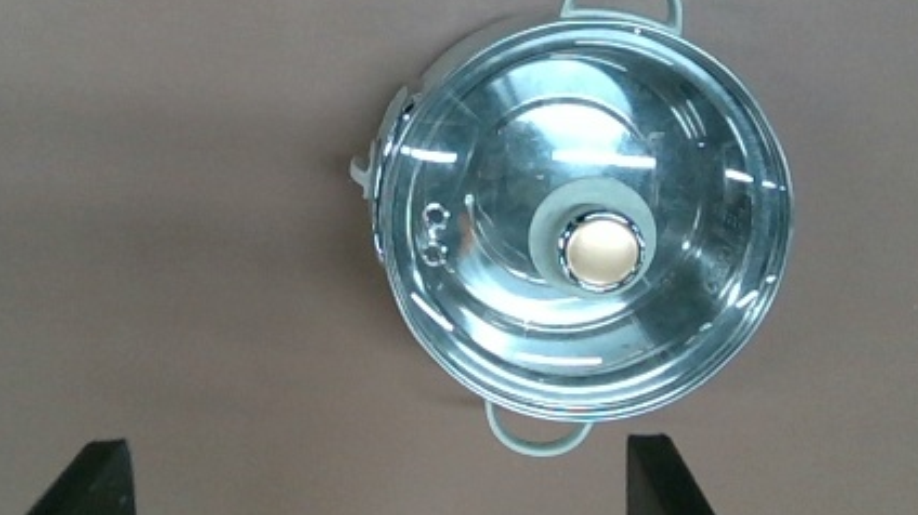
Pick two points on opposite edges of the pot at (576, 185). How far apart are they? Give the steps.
True size: about 24.1 cm
Opposite edges: (403, 313), (760, 113)
Apparent size = sqrt((760 - 403)^2 + (313 - 113)^2) = 409 px
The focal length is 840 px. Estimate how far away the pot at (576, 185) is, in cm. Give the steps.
Distance = focal length * true size / apparent size = 840 * 24.1 / 409 = 49.5 cm
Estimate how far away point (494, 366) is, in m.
0.512
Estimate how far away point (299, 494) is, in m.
0.656
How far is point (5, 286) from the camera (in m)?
0.632
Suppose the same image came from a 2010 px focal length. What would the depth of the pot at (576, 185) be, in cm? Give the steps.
Distance = focal length * true size / apparent size = 2010 * 24.1 / 409 = 118.4 cm
